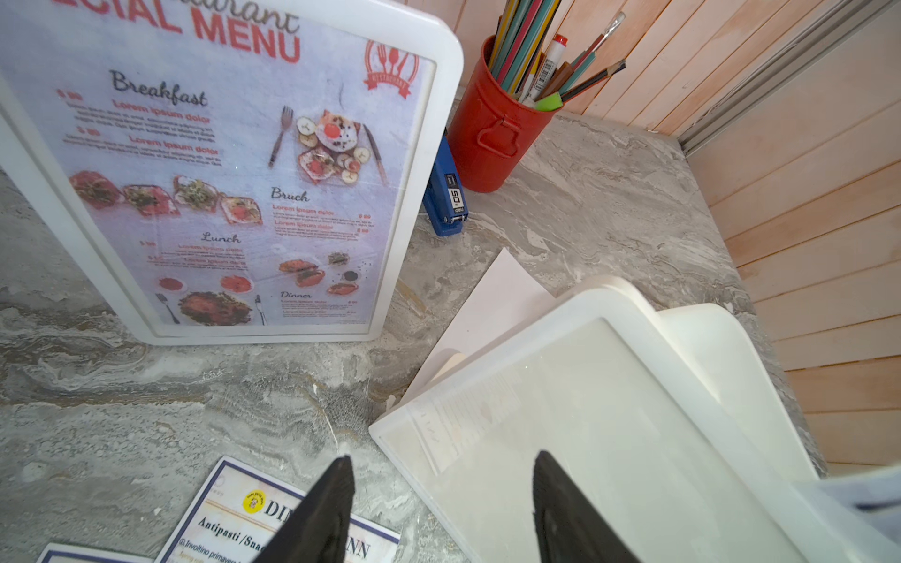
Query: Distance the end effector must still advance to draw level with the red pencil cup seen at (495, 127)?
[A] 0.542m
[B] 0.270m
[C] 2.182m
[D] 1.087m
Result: [B] 0.270m
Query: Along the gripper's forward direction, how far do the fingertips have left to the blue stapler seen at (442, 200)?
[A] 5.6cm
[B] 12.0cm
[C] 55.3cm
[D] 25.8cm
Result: [D] 25.8cm
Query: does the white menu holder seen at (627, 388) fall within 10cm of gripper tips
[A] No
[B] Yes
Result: [B] Yes
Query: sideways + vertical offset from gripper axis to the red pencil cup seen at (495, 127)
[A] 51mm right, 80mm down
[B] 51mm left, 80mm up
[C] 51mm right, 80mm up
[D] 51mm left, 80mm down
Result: [C] 51mm right, 80mm up
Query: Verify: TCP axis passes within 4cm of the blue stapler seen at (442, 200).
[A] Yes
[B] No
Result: [A] Yes
